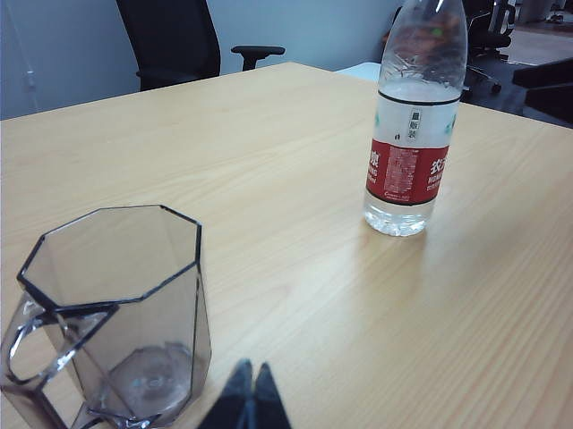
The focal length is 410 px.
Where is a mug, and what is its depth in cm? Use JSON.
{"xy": [111, 312], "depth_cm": 16.0}
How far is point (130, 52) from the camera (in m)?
1.84
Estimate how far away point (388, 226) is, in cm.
37.9
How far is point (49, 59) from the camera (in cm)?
162.2
